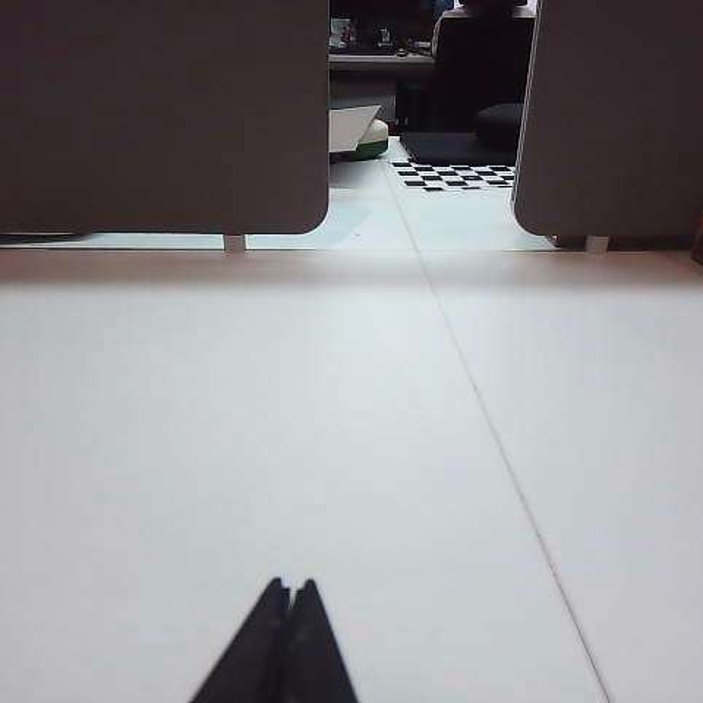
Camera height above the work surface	241 millimetres
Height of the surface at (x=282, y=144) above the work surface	118 millimetres
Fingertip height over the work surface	164 millimetres
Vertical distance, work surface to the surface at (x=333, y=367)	0 millimetres
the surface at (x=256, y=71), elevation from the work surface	185 millimetres
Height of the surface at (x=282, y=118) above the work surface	142 millimetres
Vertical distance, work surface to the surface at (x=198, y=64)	190 millimetres
